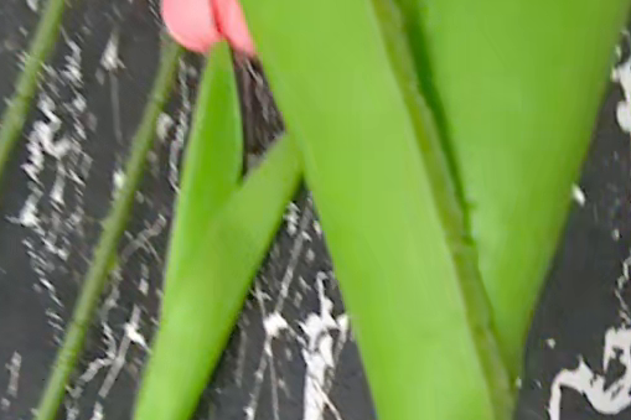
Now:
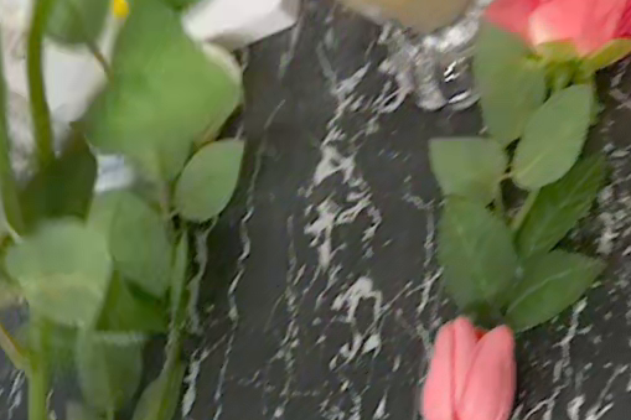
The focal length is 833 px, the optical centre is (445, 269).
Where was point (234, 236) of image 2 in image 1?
out of view
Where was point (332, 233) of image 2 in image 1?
out of view
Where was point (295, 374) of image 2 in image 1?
out of view
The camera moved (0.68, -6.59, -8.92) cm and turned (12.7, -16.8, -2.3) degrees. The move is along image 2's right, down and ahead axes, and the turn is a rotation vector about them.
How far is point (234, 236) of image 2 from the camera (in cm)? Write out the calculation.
In image 1: out of view, so can't triangulate
Estimated depth ≈ 50.1 cm
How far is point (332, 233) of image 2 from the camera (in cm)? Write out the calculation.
In image 1: out of view, so can't triangulate
Estimated depth ≈ 45.5 cm
